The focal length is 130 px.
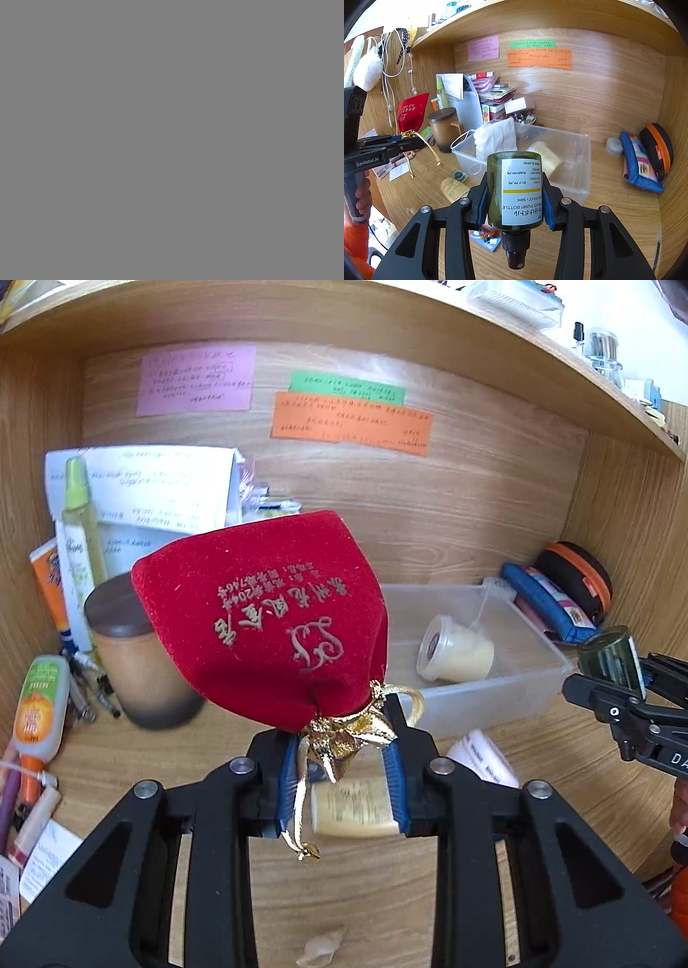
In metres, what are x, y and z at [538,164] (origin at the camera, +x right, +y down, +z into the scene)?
(0.017, 0.015, 0.089)

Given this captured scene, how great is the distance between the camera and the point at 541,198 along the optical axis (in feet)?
0.286

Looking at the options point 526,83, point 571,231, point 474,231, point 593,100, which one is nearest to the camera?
point 571,231

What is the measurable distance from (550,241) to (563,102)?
367 mm

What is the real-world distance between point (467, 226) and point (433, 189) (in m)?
0.253

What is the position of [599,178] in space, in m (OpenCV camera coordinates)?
(0.199, 0.084, 0.257)

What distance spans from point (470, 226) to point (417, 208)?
243mm

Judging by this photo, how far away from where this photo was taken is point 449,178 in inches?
9.85

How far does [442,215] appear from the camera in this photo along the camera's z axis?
2.61 inches

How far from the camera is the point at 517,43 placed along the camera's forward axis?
1.092ft

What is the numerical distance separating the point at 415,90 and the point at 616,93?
64.1 cm

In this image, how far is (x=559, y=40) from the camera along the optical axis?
0.276 m

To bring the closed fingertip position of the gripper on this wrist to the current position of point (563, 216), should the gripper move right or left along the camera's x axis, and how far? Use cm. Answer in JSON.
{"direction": "right", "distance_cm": 2.8}

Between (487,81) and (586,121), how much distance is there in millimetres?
330

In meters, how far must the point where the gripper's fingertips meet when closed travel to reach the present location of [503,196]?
0.053

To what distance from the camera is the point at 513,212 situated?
72 millimetres

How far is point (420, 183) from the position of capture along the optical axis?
261 mm

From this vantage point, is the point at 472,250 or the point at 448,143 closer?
the point at 472,250

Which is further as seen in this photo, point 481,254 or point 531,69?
point 531,69

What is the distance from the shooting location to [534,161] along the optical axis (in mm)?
86

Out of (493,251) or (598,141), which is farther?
(598,141)

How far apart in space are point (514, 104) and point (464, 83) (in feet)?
0.530

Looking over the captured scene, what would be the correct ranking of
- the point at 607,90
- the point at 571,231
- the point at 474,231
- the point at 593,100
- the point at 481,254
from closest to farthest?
the point at 571,231 < the point at 481,254 < the point at 474,231 < the point at 607,90 < the point at 593,100

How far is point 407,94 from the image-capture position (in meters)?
0.329

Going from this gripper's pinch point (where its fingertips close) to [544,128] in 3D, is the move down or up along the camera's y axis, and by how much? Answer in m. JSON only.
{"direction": "up", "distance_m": 0.070}

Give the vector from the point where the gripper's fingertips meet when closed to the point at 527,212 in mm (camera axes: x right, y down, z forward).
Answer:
(7, 5, -56)

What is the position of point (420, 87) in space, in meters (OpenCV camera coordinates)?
(-0.342, -0.204, 0.368)
